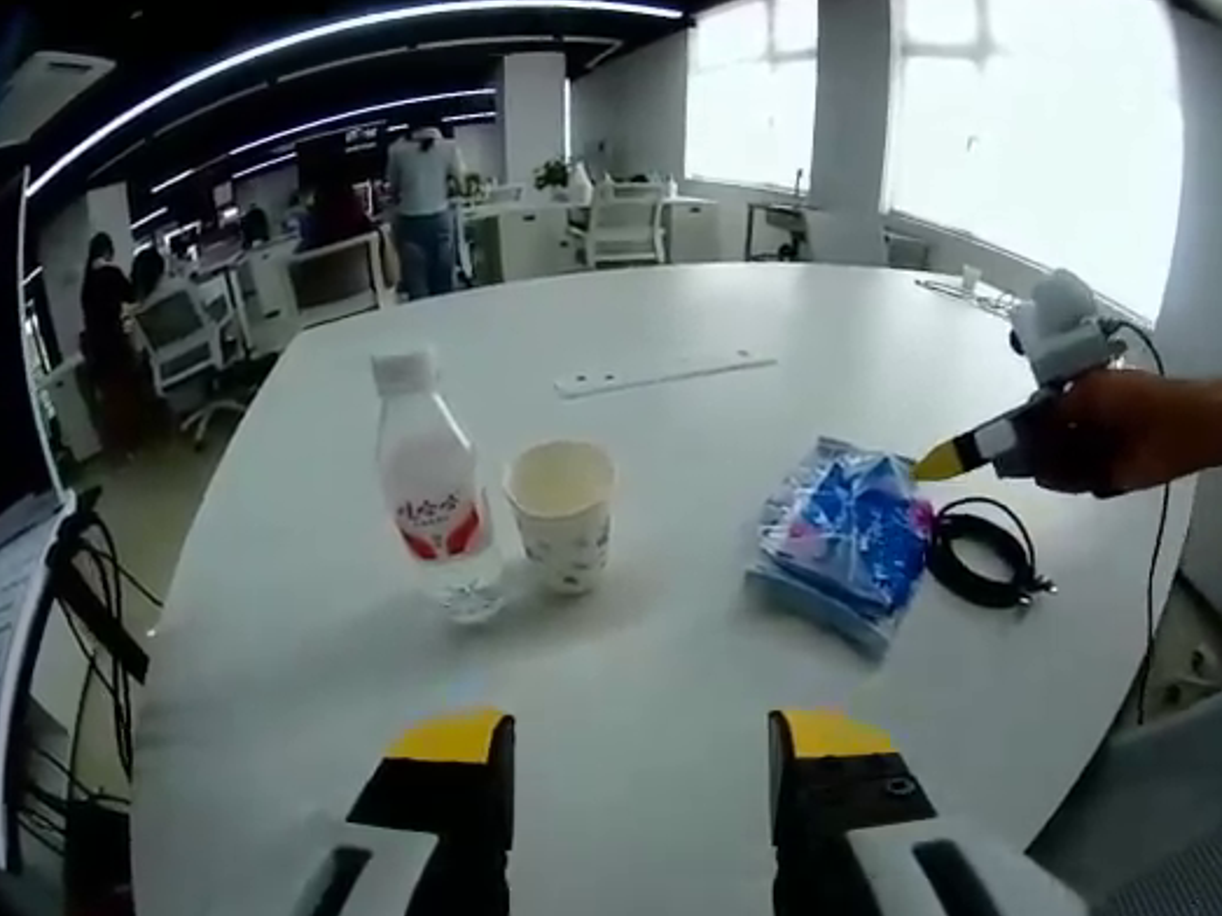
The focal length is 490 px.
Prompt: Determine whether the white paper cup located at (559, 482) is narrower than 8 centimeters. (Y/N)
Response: Y

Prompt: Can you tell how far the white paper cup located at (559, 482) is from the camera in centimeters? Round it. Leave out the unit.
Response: 31

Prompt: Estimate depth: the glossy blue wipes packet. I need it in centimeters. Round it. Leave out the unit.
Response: 32

